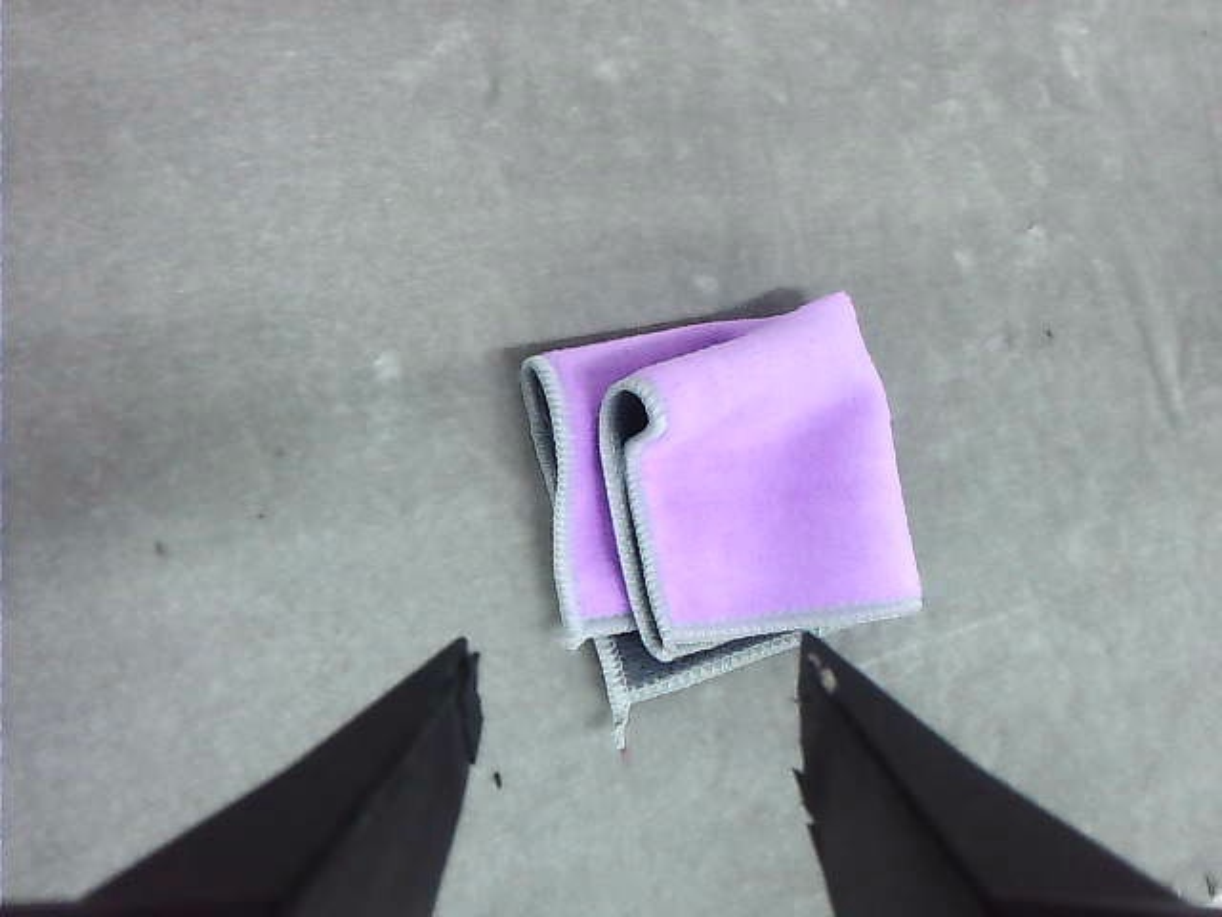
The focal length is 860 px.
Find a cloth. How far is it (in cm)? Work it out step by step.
Location: (718, 453)
Endpoints: (687, 327), (754, 657)
Size in the image = √((754 − 687)² + (657 − 327)²) = 337 px
Real size ≈ 12.1 cm
Distance = focal length × real size / size in the image = 860 × 12.1 / 337 = 30.9 cm
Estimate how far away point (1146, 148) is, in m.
0.444
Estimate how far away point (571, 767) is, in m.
0.291
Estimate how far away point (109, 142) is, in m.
0.273
